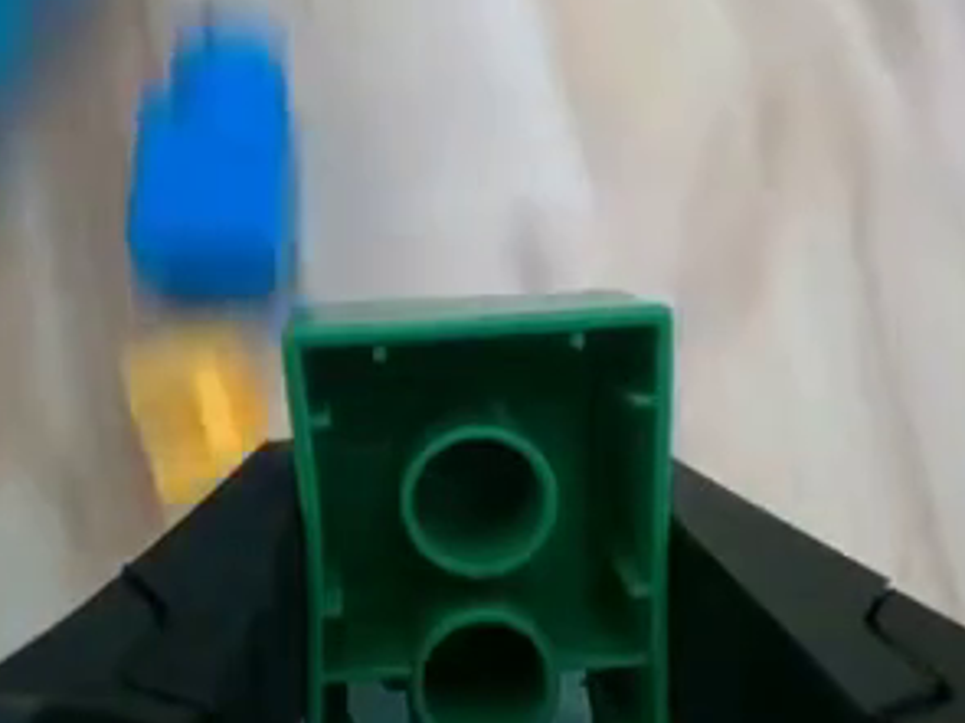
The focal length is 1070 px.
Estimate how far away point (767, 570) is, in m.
0.077
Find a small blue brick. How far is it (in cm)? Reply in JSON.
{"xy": [210, 214], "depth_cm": 22.7}
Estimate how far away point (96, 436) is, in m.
0.252
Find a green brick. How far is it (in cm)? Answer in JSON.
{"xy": [479, 404], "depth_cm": 9.0}
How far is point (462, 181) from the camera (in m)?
0.256
